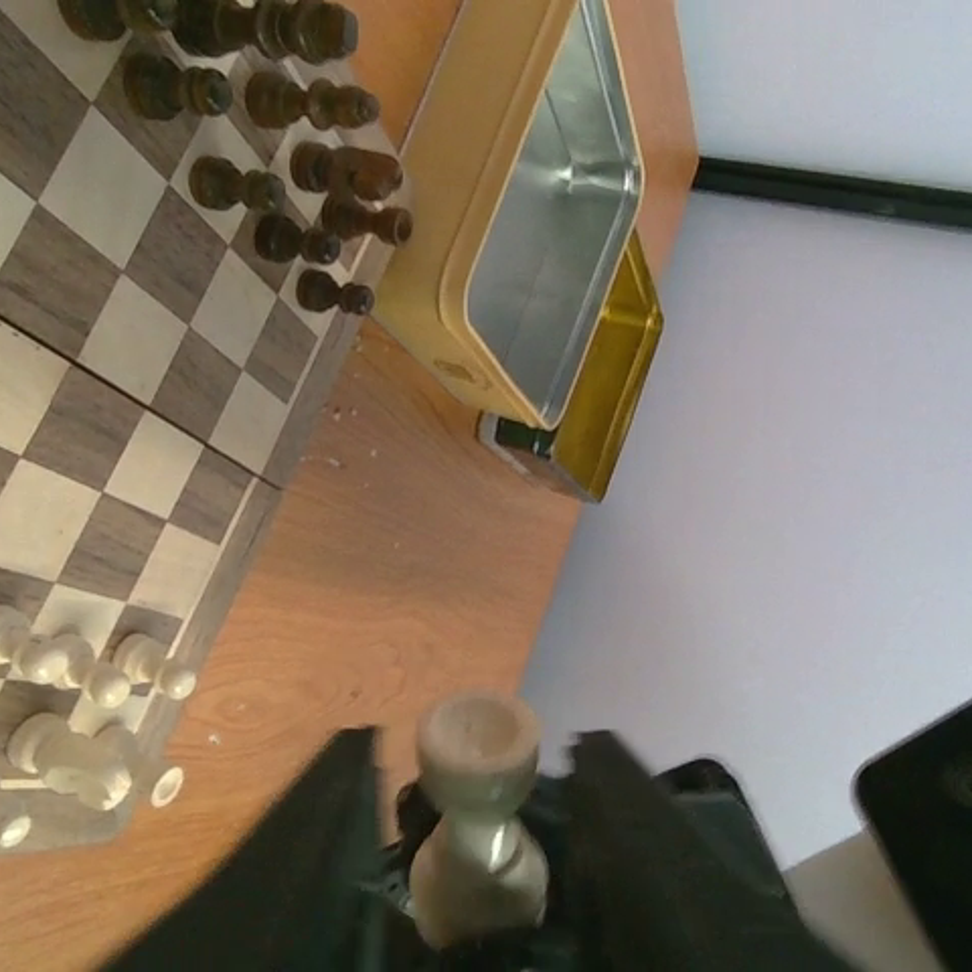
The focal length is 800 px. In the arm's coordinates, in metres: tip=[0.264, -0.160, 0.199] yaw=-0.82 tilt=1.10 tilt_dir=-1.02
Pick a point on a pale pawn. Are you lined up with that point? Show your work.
Pale pawn: pixel (140, 657)
Spot straight below the gripper: (476, 778)
Gap right in the picture ≈ 0.058 m, after correcting for the viewing angle (in raw pixels, the point is left of the landing spot)
Gap up in the picture ≈ -0.108 m, after correcting for the viewing angle (in raw pixels, the point is above the landing spot)
Picture right, in the arm's axes = (cos(yaw), sin(yaw)) = (cos(-0.82), sin(-0.82)) = (0.682, -0.731)
Picture up, in the arm's axes = (-sin(yaw), cos(yaw)) = (0.731, 0.682)
Move = gap right × picture right + gap up × picture up = 0.058 × (0.682, -0.731) + (-0.108) × (0.731, 0.682) = (-0.039, -0.116) m
New position = tip + move = (0.264, -0.160) + (-0.039, -0.116) = (0.225, -0.276) m
Distance to move = √((-0.039)² + (-0.116)²) = 0.122 m
Lined up (within 0.02 m)? 0.122 ≥ 0.02, so no
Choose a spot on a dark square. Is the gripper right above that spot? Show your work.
Dark square: pixel (1, 100)
Spot straight below the gripper: (476, 778)
Gap right in the picture ≈ 0.074 m, after correcting for the viewing angle (in raw pixels, the point is left of the landing spot)
Gap up in the picture ≈ 0.056 m
Picture right, in the arm's axes = (cos(yaw), sin(yaw)) = (cos(-0.82), sin(-0.82)) = (0.682, -0.731)
Picture up, in the arm's axes = (-sin(yaw), cos(yaw)) = (0.731, 0.682)
Move = gap right × picture right + gap up × picture up = 0.074 × (0.682, -0.731) + 0.056 × (0.731, 0.682) = (0.091, -0.016) m
New position = tip + move = (0.264, -0.160) + (0.091, -0.016) = (0.355, -0.176) m
Distance to move = √(0.091² + (-0.016)²) = 0.092 m
Lined up (within 0.02 m)? 0.092 ≥ 0.02, so no
